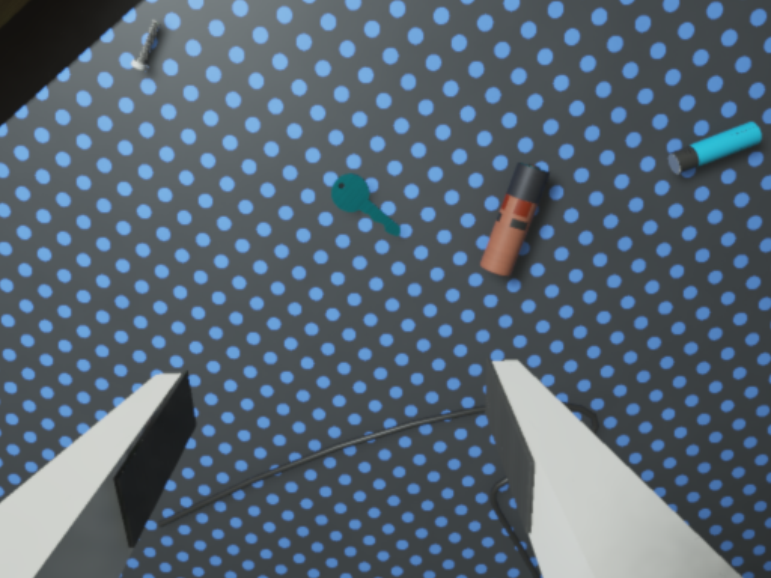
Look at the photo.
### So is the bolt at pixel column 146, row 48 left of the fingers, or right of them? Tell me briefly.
Relative to my fingers, the bolt at pixel column 146, row 48 is on my left.

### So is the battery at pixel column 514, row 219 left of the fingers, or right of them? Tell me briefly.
Relative to my fingers, the battery at pixel column 514, row 219 is on my right.

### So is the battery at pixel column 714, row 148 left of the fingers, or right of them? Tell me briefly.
Relative to my fingers, the battery at pixel column 714, row 148 is on my right.

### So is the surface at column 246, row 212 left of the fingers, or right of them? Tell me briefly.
Relative to my fingers, the surface at column 246, row 212 is on my left.

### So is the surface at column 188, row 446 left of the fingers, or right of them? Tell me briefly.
Relative to my fingers, the surface at column 188, row 446 is on my left.

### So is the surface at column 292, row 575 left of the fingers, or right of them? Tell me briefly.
Relative to my fingers, the surface at column 292, row 575 is on my left.

